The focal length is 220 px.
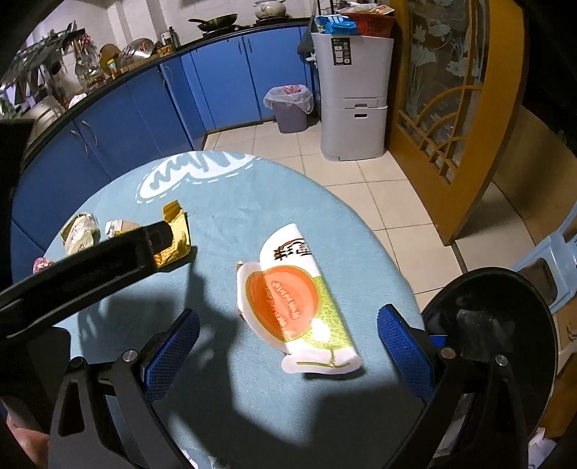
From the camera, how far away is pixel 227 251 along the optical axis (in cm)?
15.8

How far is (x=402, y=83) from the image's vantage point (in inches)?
29.33

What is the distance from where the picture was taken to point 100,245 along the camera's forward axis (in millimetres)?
67

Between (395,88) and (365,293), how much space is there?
1.178 metres

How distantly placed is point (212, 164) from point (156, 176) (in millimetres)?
83

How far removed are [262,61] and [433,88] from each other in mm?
1102

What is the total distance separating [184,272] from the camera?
0.152 meters

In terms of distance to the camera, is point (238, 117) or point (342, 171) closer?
point (342, 171)

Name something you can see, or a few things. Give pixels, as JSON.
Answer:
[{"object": "black trash bin", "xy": [505, 289]}]

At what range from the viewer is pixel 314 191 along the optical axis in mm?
181

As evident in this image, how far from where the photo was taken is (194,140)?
51.81 inches

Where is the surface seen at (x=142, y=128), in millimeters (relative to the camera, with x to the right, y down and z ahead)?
(-673, -535, 749)

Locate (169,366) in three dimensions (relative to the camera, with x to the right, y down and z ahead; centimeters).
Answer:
(-4.9, 5.0, 7.2)

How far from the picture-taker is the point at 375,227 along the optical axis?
868 millimetres

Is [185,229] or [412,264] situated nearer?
[185,229]

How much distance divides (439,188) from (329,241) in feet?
2.867

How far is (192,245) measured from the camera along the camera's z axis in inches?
6.52

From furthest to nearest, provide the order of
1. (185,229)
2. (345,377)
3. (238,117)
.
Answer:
1. (238,117)
2. (185,229)
3. (345,377)
